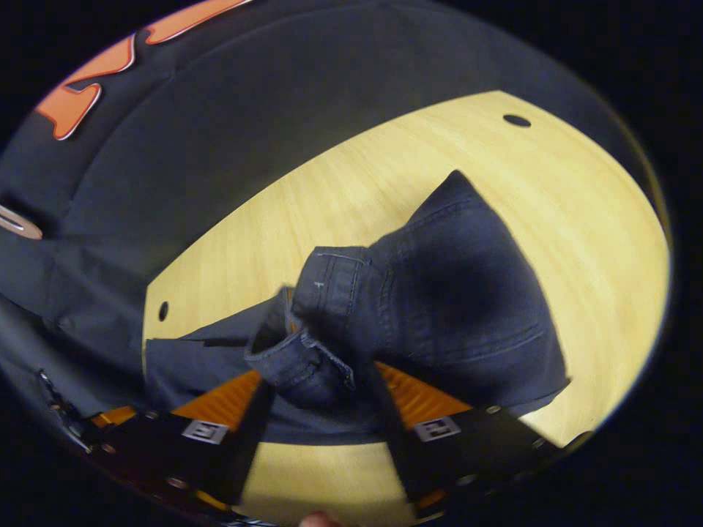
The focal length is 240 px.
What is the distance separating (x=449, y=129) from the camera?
1.014 feet

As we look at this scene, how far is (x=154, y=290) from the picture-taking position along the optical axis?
1.480 ft

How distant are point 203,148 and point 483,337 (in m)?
0.414

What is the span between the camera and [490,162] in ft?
0.828

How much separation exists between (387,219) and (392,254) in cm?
10.4

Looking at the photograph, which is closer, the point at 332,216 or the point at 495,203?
the point at 495,203

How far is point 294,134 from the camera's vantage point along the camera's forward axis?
0.315 m

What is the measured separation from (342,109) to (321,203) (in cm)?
18.8

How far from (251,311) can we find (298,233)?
139mm

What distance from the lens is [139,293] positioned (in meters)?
0.459

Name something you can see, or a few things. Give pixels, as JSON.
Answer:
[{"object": "jeans", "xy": [469, 293]}, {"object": "waistband", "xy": [304, 366]}]

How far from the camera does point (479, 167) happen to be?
10.09 inches

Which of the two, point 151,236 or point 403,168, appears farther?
point 151,236

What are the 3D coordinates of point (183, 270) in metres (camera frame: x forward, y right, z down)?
(0.413, -0.361, 0.015)

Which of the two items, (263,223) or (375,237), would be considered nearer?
(375,237)

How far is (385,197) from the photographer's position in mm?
291

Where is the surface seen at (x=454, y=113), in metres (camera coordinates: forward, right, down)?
(0.323, 0.209, -0.316)

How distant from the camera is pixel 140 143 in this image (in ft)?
0.606
